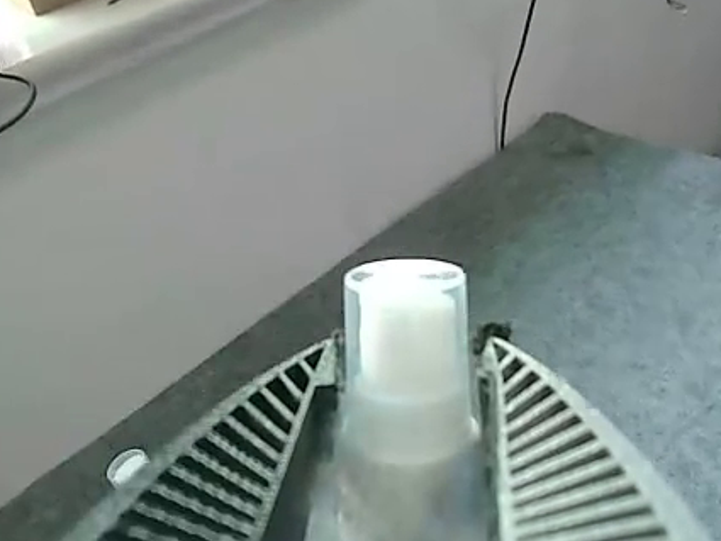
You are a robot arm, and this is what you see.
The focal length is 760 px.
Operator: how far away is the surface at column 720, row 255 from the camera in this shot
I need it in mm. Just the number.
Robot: 570
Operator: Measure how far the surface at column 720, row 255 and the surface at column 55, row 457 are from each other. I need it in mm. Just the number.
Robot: 497
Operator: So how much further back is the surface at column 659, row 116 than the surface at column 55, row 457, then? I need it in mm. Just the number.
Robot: 413
